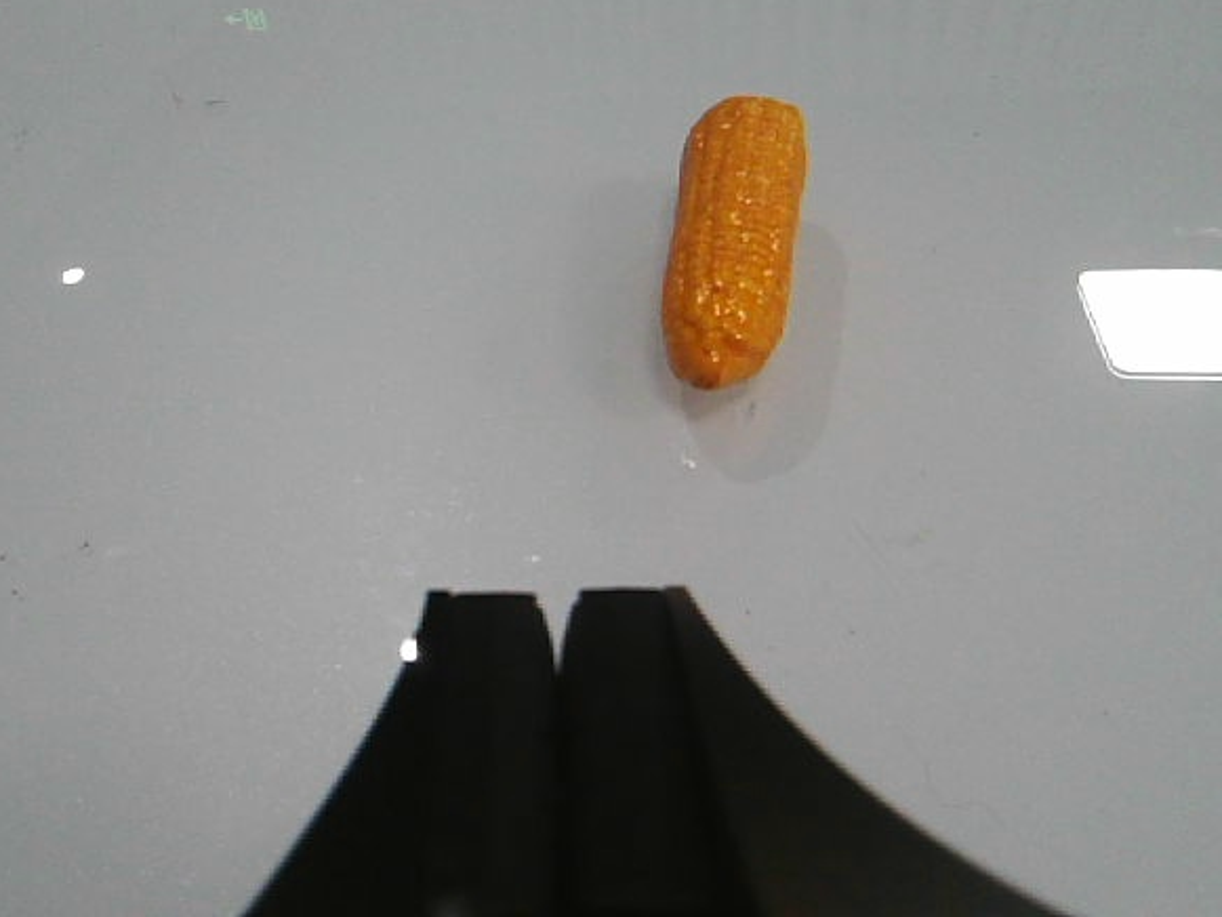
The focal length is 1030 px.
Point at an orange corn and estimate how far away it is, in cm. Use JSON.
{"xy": [743, 171], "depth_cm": 33.8}
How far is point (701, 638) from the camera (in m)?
0.100
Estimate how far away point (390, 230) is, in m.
0.407
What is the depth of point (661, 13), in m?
0.529
